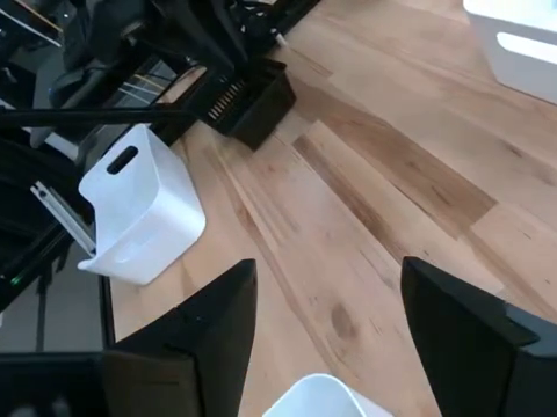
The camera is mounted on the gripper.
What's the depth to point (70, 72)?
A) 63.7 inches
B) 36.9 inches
B

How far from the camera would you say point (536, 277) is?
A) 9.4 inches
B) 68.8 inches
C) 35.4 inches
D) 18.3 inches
A

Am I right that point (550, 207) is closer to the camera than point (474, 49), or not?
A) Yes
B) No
A

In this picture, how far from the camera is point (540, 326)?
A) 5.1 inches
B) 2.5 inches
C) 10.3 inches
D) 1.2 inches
B

